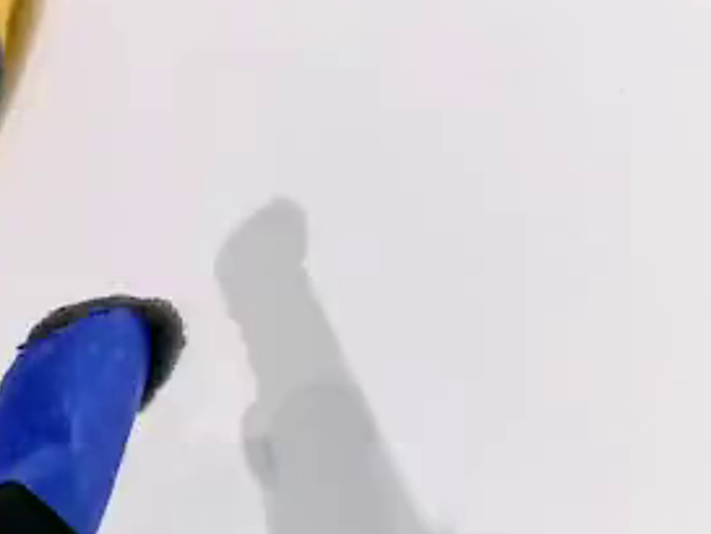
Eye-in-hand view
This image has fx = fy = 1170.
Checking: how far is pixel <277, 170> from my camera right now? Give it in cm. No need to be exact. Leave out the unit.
17

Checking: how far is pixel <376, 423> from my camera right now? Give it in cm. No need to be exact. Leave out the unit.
15

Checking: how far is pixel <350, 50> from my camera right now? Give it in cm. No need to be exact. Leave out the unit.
16

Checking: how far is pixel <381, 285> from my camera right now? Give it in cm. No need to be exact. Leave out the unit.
15

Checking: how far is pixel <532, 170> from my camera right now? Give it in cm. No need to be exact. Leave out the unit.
14

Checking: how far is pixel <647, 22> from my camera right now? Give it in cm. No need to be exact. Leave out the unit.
13

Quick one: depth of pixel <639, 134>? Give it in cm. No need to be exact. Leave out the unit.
13

